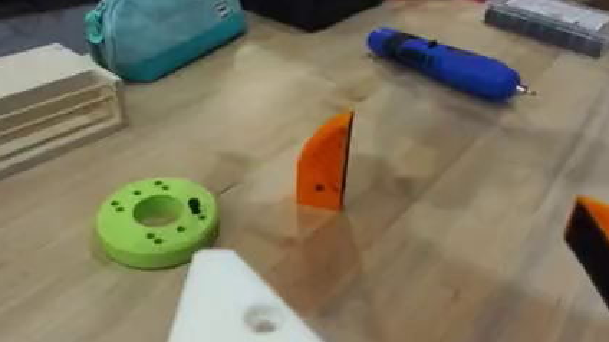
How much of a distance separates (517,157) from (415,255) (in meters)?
0.197

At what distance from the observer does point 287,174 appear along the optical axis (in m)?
0.481

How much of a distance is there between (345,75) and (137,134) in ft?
0.880

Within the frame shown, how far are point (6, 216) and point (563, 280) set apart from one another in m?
0.434

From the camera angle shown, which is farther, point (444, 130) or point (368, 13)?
point (368, 13)

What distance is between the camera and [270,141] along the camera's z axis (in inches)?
20.68

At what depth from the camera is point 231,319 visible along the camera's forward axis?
0.428ft

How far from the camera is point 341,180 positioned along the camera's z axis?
16.79 inches

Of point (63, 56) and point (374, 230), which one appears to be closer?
point (374, 230)

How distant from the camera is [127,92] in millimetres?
589

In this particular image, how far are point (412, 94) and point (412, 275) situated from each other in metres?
0.302

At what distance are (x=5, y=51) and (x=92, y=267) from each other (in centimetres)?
119.6

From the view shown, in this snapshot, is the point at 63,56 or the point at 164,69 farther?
the point at 164,69

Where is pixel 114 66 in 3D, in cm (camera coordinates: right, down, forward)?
(-20.7, -11.3, 59.1)

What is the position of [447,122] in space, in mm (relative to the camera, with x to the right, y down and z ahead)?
(159, -53, 576)

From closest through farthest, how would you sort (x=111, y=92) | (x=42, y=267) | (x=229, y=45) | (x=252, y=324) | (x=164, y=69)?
(x=252, y=324), (x=42, y=267), (x=111, y=92), (x=164, y=69), (x=229, y=45)

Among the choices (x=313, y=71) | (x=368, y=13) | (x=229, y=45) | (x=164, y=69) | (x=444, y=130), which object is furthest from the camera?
(x=368, y=13)

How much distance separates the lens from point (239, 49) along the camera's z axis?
2.312ft

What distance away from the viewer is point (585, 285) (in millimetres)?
385

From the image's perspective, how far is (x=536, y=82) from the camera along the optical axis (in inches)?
26.73

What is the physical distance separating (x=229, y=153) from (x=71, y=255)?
6.77 inches

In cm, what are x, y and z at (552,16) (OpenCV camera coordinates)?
(37.8, -23.5, 79.0)

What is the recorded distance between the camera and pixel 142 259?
37.1cm
